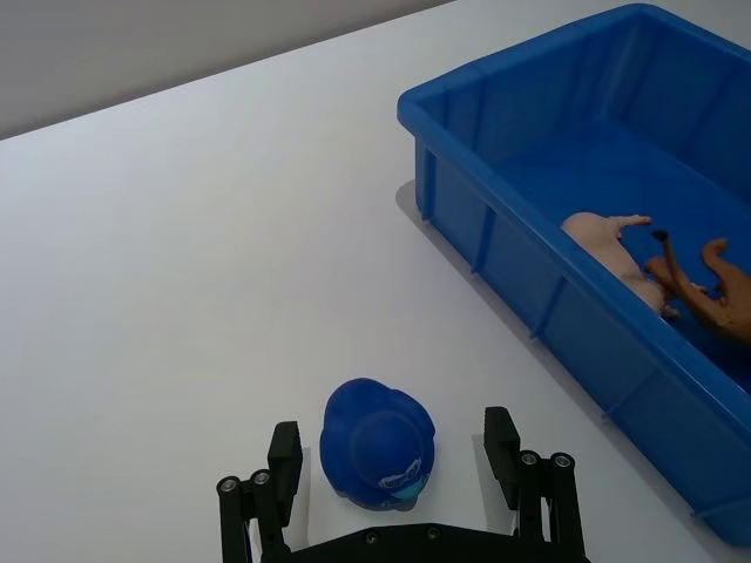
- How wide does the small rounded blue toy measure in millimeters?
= 44
